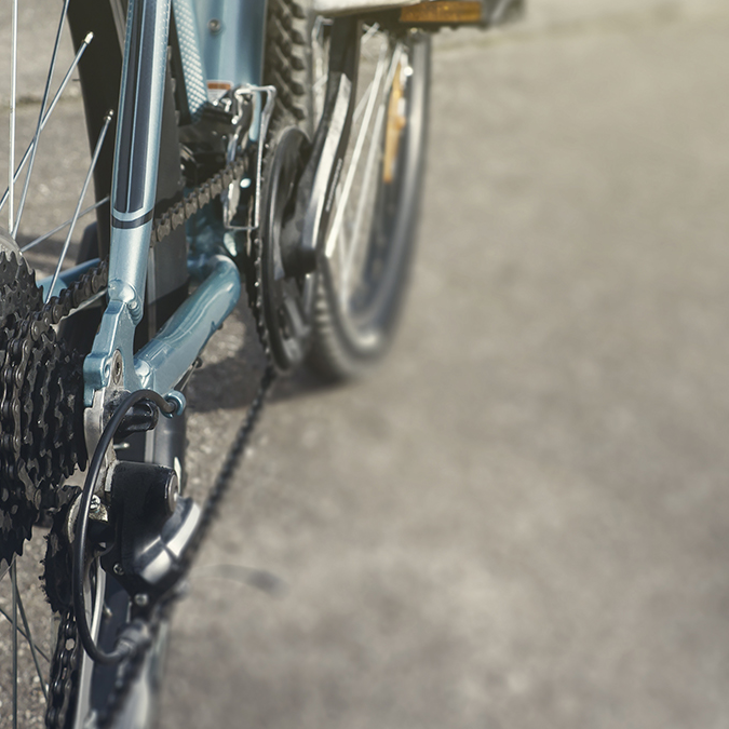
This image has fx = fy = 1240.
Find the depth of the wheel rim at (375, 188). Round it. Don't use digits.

One hundred thirty-three centimetres.

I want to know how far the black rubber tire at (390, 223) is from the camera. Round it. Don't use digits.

One hundred forty-two centimetres.

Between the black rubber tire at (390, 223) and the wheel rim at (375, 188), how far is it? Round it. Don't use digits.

Ten centimetres.

